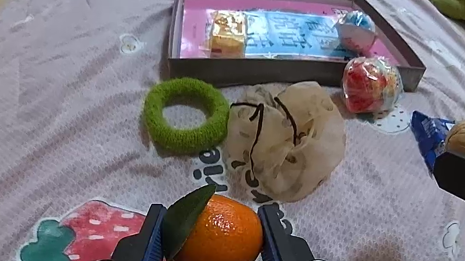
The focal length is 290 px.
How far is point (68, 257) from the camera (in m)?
0.15
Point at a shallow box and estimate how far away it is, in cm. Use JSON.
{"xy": [267, 73], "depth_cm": 27.6}
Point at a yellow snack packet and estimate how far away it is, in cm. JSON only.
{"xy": [227, 33], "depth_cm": 30.1}
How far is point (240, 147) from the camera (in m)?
0.20
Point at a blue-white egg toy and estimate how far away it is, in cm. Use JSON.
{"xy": [356, 29], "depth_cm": 29.1}
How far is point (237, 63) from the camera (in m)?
0.27
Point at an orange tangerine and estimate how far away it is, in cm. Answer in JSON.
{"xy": [221, 236], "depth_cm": 9.4}
